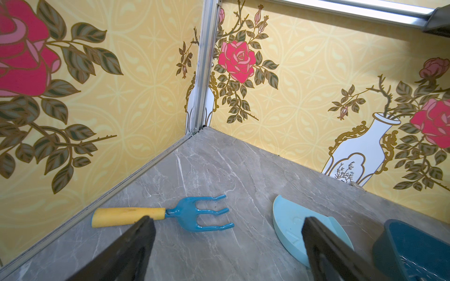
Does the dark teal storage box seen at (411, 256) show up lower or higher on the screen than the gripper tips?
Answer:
lower
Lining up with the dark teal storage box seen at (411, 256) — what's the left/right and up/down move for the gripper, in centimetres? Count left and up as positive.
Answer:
(-36.0, -24.4)
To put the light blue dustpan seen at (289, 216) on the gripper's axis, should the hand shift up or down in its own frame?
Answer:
down
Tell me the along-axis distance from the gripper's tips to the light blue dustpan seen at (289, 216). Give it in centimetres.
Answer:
16.5
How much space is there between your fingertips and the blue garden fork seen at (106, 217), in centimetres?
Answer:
23.7
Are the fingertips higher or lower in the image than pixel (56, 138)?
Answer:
lower
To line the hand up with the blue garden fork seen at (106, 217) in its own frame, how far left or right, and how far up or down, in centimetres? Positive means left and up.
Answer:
(17.9, -12.0)
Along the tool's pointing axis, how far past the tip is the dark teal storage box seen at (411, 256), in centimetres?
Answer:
11.0
